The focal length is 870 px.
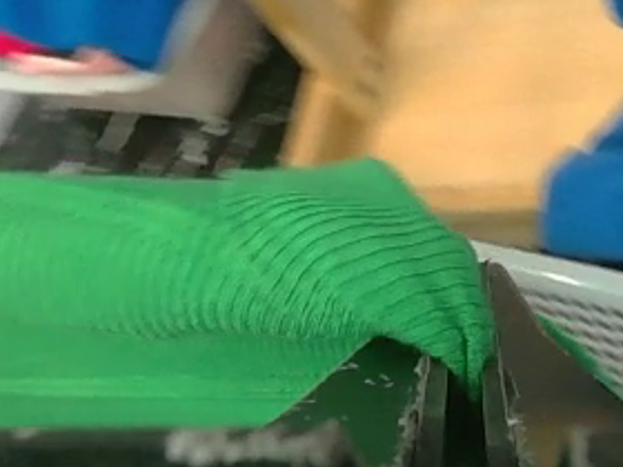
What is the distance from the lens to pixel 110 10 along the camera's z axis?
621 mm

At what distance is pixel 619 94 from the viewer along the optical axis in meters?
0.54

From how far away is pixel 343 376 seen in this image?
0.318 ft

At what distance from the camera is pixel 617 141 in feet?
1.60

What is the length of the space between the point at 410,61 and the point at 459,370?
0.56 m

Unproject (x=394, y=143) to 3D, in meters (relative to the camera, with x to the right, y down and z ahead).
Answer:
(0.059, -0.064, 0.614)

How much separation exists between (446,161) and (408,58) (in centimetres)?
10.0

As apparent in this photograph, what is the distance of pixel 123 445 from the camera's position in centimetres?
3.7

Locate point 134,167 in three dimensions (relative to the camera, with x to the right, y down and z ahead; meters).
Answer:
(-0.140, -0.055, 0.743)

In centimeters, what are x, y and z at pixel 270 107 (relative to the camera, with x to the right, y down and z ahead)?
(-3.1, -9.9, 69.8)

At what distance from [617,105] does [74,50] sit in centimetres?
38.1

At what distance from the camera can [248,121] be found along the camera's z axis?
0.70m

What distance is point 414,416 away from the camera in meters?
0.09

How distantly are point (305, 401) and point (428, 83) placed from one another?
21.72 inches

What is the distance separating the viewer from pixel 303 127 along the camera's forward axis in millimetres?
598

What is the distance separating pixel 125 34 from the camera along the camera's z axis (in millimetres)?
612
